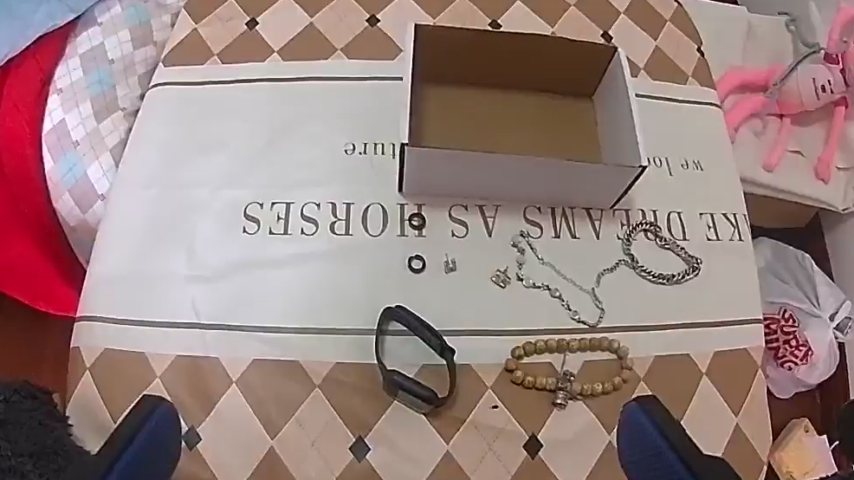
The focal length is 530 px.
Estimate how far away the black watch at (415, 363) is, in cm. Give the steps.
True size ≈ 7.2 cm
Edges: (410, 311), (420, 412)
Apparent size = √((420 - 410)² + (412 - 311)²) = 101 px
Distance = focal length × true size / apparent size = 530 × 7.2 / 101 = 37.8 cm
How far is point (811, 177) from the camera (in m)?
0.727
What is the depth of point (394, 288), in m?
0.390
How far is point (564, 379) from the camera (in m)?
0.363
